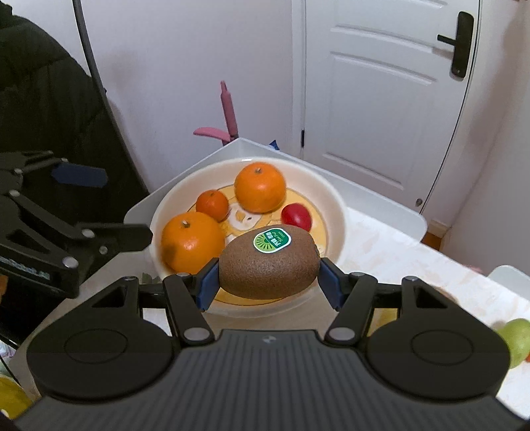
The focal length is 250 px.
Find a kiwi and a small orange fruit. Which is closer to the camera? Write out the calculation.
Kiwi: pixel (251, 273), depth ~ 11.9 cm
Small orange fruit: pixel (212, 202), depth ~ 25.8 cm
Comparison: 11.9 < 25.8
Answer: kiwi
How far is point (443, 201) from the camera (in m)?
1.016
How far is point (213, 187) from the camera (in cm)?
30.7
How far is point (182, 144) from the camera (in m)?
0.828
